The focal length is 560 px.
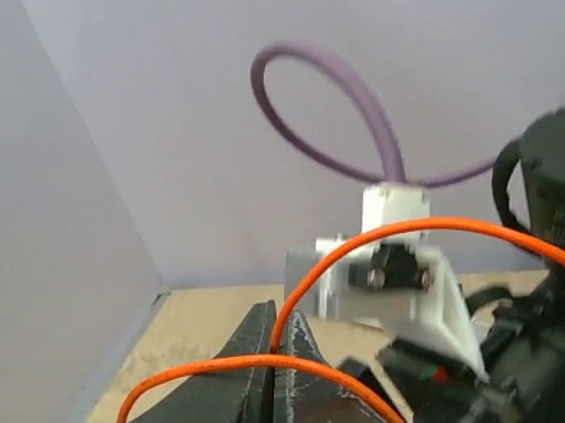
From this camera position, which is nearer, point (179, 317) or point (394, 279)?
point (394, 279)

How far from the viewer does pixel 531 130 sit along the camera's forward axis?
21.6 cm

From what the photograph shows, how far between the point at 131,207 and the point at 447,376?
88.5 cm

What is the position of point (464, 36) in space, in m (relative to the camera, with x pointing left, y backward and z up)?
(-0.230, -0.700, 0.220)

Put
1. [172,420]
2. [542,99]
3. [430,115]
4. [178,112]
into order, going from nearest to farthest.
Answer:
[172,420], [542,99], [430,115], [178,112]

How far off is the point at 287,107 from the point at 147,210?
1.146 feet

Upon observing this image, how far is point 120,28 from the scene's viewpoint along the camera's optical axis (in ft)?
2.763

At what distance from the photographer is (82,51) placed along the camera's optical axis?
88.3 centimetres

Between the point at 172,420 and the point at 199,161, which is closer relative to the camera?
the point at 172,420

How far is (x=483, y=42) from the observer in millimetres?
697

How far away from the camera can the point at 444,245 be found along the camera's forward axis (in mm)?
869

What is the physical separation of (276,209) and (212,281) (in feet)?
0.737

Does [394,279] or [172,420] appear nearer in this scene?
[172,420]

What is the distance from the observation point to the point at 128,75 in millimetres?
882

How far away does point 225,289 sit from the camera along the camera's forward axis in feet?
3.338

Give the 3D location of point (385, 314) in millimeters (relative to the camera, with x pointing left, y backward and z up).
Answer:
(-38, -207, -38)

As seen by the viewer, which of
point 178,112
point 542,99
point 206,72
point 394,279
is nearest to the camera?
point 394,279

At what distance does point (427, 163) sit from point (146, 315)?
569 millimetres

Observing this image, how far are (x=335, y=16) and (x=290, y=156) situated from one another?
224 mm

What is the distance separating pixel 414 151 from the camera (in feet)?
2.645

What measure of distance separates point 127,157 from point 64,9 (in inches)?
9.75

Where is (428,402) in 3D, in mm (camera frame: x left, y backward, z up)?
(-56, -210, -73)

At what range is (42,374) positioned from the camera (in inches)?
32.29
